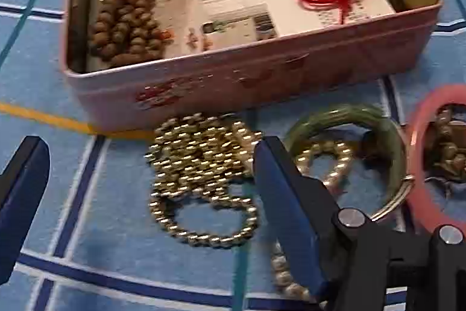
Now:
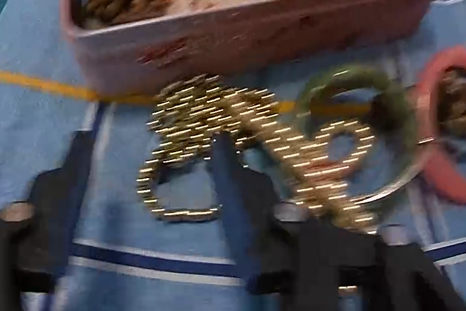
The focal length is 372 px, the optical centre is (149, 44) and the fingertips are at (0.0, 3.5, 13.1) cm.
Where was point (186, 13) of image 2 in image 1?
[180, 55]
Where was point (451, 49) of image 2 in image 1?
[448, 86]
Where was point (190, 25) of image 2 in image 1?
[182, 67]
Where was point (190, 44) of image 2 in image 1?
[183, 85]
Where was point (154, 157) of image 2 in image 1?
[147, 188]
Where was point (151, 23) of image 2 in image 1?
[143, 65]
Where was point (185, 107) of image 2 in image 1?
[179, 143]
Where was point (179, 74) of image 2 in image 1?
[174, 112]
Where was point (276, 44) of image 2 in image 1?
[269, 83]
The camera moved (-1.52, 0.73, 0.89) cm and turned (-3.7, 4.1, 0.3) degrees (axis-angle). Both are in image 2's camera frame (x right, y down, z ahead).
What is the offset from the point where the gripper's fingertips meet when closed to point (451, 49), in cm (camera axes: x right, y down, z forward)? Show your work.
In image 1: (448, 86)
Lens distortion: too large to triangulate
Depth: about 14.0 cm
Right of the camera: about 15.1 cm
Down from the camera: about 0.3 cm
From the fingertips = (right, down, depth) - fingertips = (15.1, 0.3, 14.0) - (0.0, 3.5, 13.1) = (15.1, -3.2, 0.9) cm
Is that point where the fingertips would close? no
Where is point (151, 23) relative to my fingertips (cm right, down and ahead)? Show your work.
In image 1: (143, 65)
Lens distortion: small
Corrected for the turn = (143, 65) rotated by (3.7, -4.1, -0.3) degrees = (116, 41)
Parallax in x = 116 - 151 = -35 px
Pixels from centre = 116 - 149 = -33 px
Depth = (focal length * move right - pixels from centre * move ahead) / parallax = (372 * (-1.52) - (-33) * 0.89) / (-35) = (-565.44 - (-29.37)) / (-35) = -536.07 / (-35) = 15.3 cm
Right of the camera = (x - centre x) * depth / focal length = (151 - 149) * 15.3 / 372 = 0.1 cm
Down from the camera = (y - centre y) * depth / focal length = (23 - 44) * 15.3 / 372 = -0.9 cm
From the fingertips = (right, down, depth) - fingertips = (0.1, -0.9, 15.3) - (0.0, 3.5, 13.1) = (0.1, -4.4, 2.2) cm
Is that point where the fingertips would close? no
